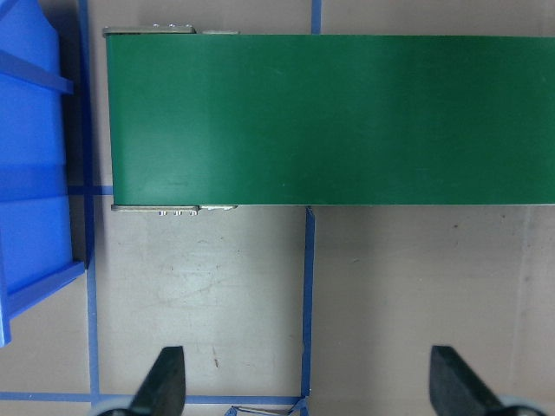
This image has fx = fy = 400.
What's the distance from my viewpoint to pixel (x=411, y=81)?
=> Roughly 0.356m
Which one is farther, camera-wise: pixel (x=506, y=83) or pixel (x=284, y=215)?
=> Pixel (x=284, y=215)
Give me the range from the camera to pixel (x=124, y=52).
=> Roughly 0.347m
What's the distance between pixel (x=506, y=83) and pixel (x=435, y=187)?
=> Roughly 0.111m
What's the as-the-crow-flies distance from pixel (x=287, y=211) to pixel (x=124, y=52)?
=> Roughly 0.219m
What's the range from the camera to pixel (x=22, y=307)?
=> Roughly 0.327m
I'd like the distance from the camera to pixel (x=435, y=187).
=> Roughly 0.366m
